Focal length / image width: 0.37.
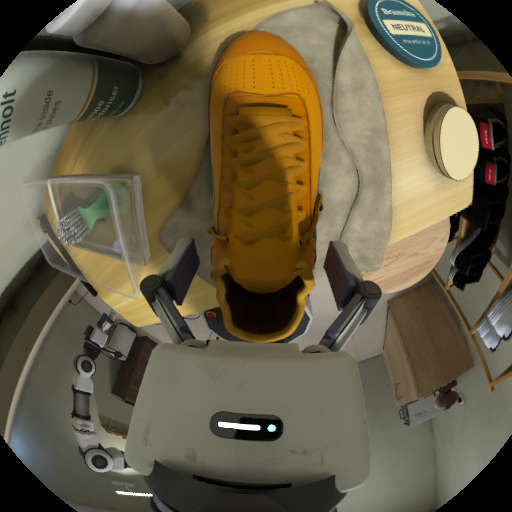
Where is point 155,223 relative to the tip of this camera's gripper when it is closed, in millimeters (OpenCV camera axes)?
(-103, -29, 30)

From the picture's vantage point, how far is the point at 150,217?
0.162 m

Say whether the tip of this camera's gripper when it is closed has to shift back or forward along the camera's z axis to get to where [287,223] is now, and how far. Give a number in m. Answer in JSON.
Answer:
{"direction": "back", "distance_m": 0.052}

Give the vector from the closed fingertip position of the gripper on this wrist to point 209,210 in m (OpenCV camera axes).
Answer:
(-0.044, -0.036, 0.018)

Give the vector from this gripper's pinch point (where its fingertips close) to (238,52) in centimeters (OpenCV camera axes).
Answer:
(-1.3, -10.1, -8.2)

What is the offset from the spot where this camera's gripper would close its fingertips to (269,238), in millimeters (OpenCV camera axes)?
(2, -5, -51)

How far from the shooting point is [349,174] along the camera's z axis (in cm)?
12.6

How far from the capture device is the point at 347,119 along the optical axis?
0.317ft

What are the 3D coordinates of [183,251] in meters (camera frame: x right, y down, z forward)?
(-0.048, -0.003, 0.118)

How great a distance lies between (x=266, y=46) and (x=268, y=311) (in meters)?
0.205

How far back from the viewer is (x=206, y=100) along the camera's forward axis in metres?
0.099

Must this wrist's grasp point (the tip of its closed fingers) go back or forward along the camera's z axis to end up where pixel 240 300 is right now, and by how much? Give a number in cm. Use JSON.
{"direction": "forward", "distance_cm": 4.8}

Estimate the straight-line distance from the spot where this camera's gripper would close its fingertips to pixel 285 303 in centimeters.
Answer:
6.9

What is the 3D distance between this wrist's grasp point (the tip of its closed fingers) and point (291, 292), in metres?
0.066

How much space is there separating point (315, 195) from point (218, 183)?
0.178 feet

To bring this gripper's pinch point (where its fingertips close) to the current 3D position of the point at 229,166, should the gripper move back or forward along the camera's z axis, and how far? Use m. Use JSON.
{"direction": "back", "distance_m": 0.051}

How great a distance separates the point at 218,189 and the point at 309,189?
1.92 inches

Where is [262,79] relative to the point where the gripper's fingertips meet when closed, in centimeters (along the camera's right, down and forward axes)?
(-0.1, -8.2, -7.4)

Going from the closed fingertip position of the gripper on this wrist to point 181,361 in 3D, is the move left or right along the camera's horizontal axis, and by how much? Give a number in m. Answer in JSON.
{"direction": "left", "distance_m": 0.027}

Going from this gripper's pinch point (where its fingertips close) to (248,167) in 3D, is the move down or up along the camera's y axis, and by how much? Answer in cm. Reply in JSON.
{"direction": "up", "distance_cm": 3.8}
